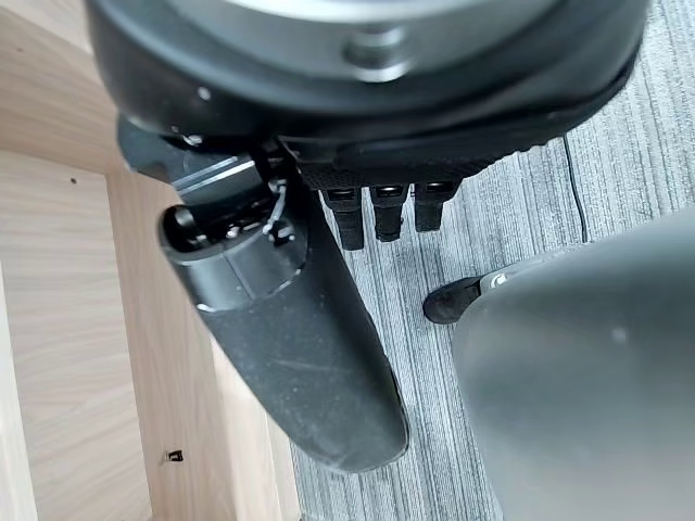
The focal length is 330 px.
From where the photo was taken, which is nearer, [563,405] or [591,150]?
[563,405]

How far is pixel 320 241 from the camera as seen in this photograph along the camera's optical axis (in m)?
0.07

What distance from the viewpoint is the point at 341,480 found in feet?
2.18

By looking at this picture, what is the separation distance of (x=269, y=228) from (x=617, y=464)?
0.14m

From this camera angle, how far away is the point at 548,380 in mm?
133

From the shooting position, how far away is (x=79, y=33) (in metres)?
0.36

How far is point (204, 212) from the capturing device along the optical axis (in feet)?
0.21

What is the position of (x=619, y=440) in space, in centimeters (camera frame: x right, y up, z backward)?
(9.4, -5.8, -11.3)

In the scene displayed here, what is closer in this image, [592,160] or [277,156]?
[277,156]

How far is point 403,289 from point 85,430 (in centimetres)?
60.7

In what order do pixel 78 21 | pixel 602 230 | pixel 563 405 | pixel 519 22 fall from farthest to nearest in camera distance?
pixel 602 230, pixel 78 21, pixel 563 405, pixel 519 22

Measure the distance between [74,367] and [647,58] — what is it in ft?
3.40

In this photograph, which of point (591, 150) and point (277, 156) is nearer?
point (277, 156)

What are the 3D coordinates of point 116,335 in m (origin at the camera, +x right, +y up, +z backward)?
(-0.452, -0.126, -0.656)

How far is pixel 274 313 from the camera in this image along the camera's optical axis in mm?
65

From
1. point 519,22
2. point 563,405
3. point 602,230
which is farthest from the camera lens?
point 602,230

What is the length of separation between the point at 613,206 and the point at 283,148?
61.9 cm

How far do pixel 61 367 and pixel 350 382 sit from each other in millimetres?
676

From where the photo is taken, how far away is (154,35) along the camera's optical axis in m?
0.04

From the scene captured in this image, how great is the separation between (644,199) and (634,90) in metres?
0.17

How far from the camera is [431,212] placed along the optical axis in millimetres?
134

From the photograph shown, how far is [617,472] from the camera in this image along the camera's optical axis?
0.377 ft

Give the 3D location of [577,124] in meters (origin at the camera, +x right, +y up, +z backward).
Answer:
(0.042, 0.027, -0.061)
